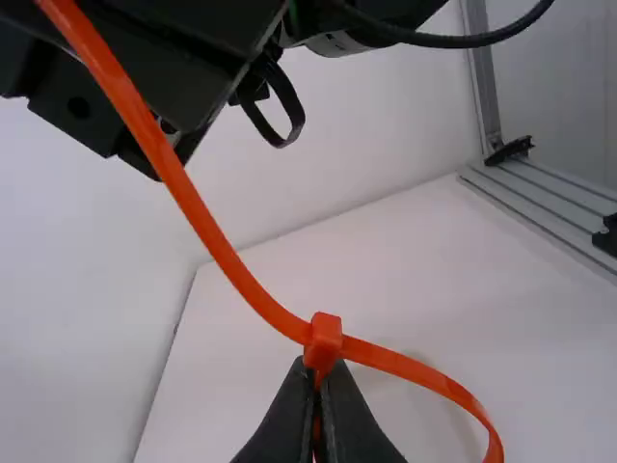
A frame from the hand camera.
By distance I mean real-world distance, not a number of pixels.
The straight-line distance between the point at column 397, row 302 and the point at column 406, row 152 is 42 centimeters.
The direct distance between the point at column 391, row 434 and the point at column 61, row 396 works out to 39 centimeters.
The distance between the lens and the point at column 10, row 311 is 43 centimeters.
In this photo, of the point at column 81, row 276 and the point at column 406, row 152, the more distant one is the point at column 406, row 152.
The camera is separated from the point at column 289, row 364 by 55 centimeters.
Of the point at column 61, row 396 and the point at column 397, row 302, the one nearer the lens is the point at column 61, row 396.
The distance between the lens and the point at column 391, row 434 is 40 centimeters.
